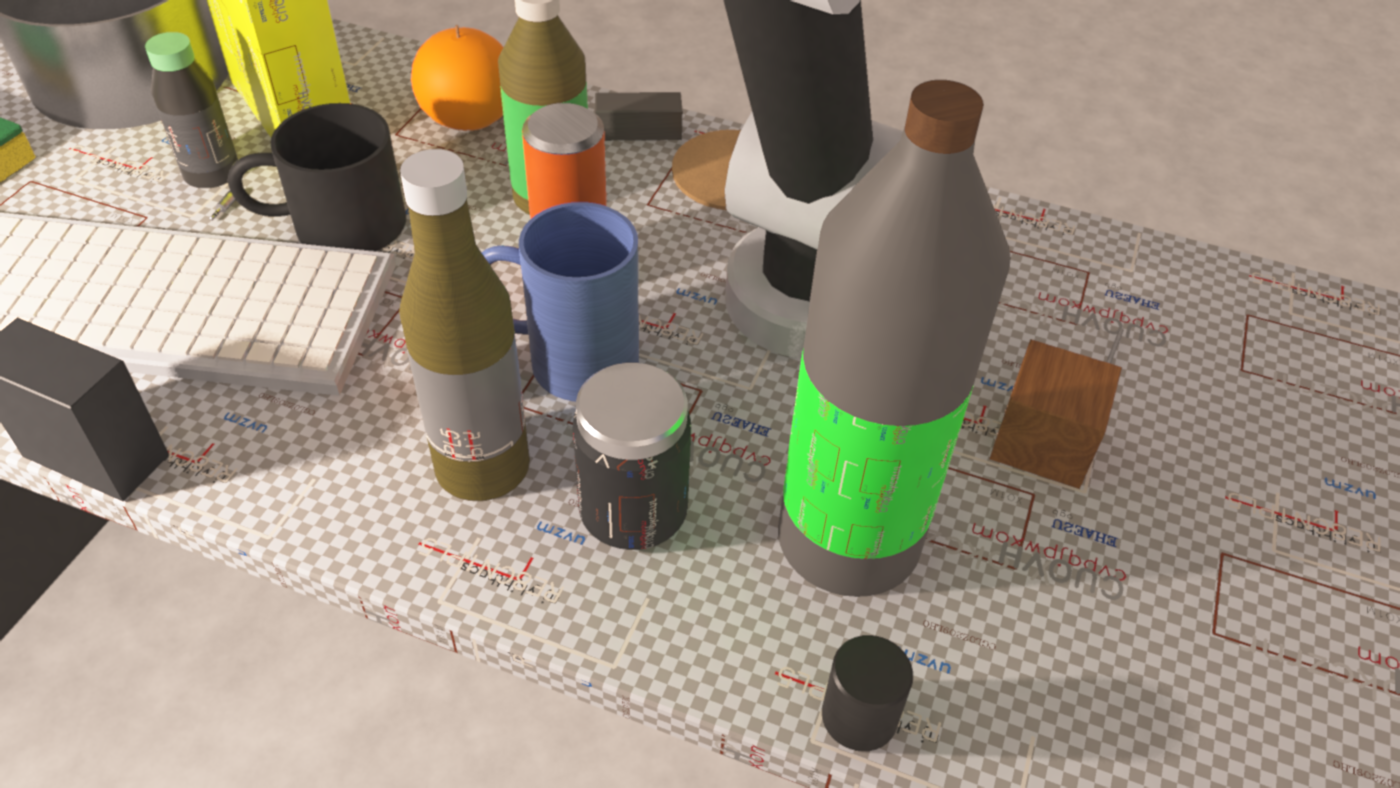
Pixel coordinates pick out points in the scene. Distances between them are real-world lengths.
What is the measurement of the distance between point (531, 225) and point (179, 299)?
10.50 inches

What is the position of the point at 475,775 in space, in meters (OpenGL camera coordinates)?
(-0.266, -0.453, -1.391)

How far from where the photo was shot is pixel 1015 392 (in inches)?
28.24

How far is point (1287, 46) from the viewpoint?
99.64 inches

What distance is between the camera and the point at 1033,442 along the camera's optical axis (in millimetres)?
730

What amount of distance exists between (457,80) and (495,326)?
36.5 centimetres

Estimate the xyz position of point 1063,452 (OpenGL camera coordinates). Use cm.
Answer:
(22.5, -3.6, -72.5)

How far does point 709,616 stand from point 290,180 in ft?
1.41

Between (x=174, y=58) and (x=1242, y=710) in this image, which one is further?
(x=174, y=58)

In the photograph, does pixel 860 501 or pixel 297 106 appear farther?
pixel 297 106

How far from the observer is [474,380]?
0.64 meters

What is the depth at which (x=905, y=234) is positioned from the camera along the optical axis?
0.50 metres

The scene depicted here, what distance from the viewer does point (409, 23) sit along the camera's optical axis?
247.5cm

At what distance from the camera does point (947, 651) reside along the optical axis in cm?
66.3

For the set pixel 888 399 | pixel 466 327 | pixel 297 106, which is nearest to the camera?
pixel 888 399

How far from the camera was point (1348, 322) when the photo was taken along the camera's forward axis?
854 mm

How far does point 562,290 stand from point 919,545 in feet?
0.85
